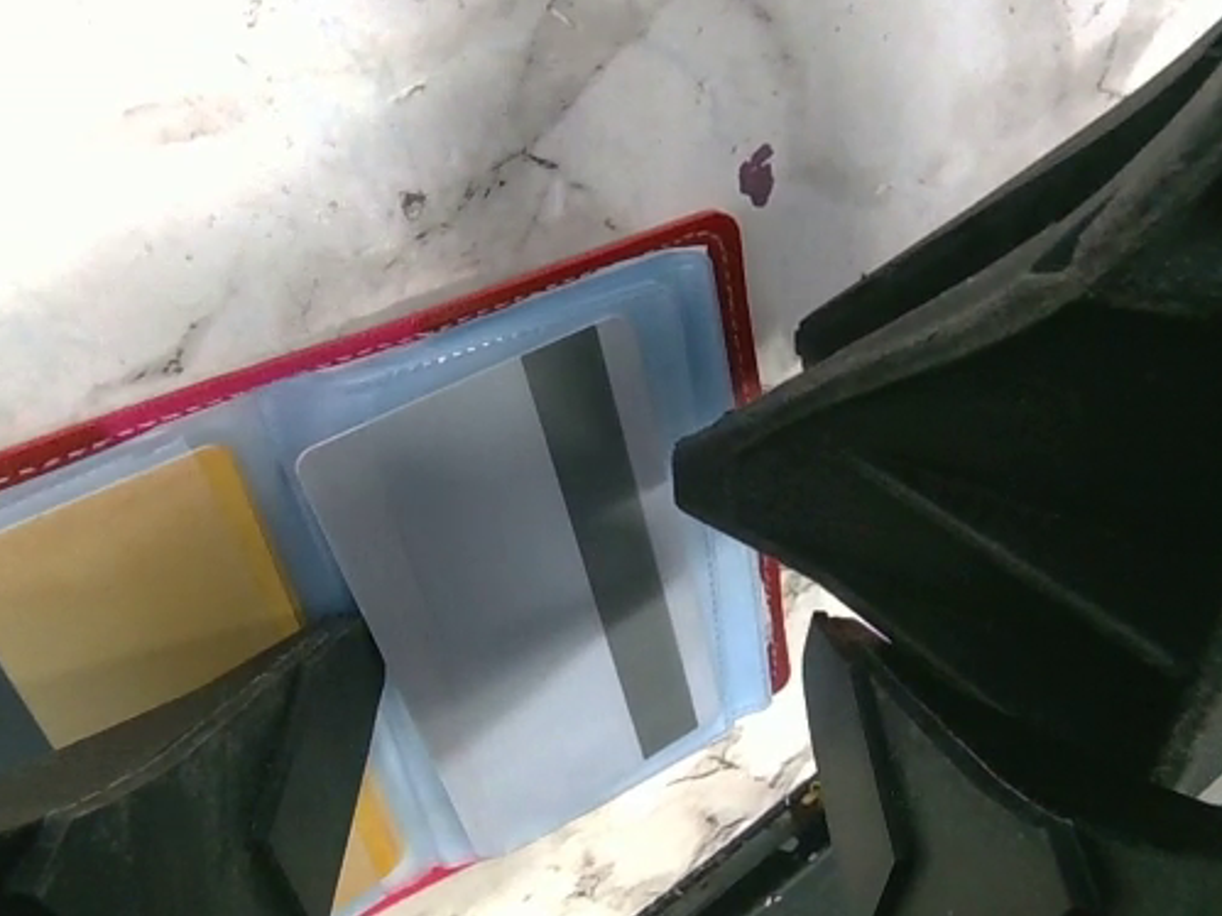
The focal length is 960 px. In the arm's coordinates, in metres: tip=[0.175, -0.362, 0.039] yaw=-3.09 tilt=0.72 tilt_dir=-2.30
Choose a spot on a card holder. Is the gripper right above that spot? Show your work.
Card holder: pixel (464, 454)
Going straight down, the gripper lands at: (540, 596)
Gap right in the picture ≈ -0.013 m
Gap up in the picture ≈ 0.028 m
Picture right, in the arm's axes = (cos(yaw), sin(yaw)) = (cos(-3.09), sin(-3.09)) = (-0.999, -0.052)
Picture up, in the arm's axes = (-sin(yaw), cos(yaw)) = (0.052, -0.999)
Move = gap right · picture right + gap up · picture up = -0.013 · (-0.999, -0.052) + 0.028 · (0.052, -0.999) = (0.014, -0.027) m
Target = tip + move = (0.175, -0.362) + (0.014, -0.027) = (0.189, -0.389) m
Distance to move = √(0.014² + (-0.027)²) = 0.030 m
Lined up (within 0.02 m)? 0.030 ≥ 0.02, so no
